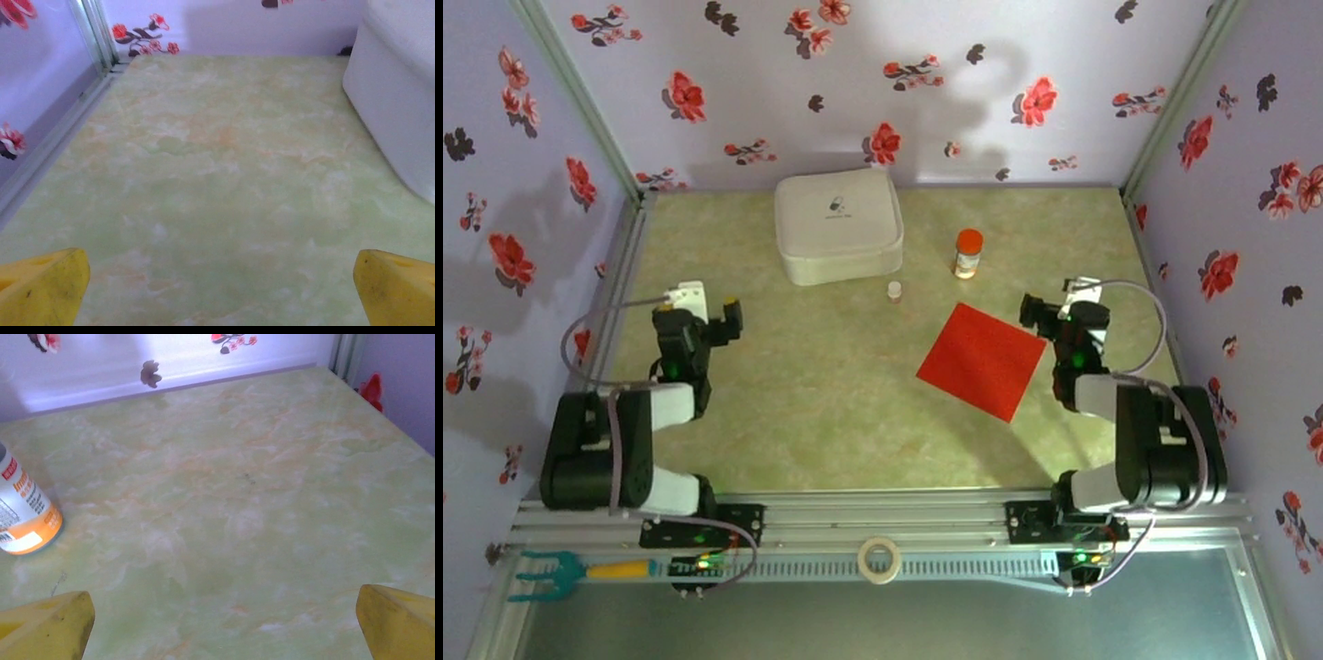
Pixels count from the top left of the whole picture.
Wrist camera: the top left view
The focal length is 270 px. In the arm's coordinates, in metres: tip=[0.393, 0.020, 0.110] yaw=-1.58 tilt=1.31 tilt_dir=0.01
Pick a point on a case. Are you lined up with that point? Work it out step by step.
Case: pixel (402, 101)
Going straight down, the gripper lands at: (227, 324)
Error right in the image ≈ 0.147 m
Error up in the image ≈ 0.147 m
Image right, in the arm's axes = (cos(yaw), sin(yaw)) = (cos(-1.58), sin(-1.58)) = (-0.009, -1.000)
Image up, in the arm's axes = (-sin(yaw), cos(yaw)) = (1.000, -0.009)
Move = error right × image right + error up × image up = 0.147 × (-0.009, -1.000) + 0.147 × (1.000, -0.009) = (0.146, -0.148) m
Goal = tip + move = (0.393, 0.020) + (0.146, -0.148) = (0.539, -0.128) m
Distance to move = √(0.146² + (-0.148)²) = 0.208 m
Lined up (within 0.02 m)? 0.208 ≥ 0.02, so no
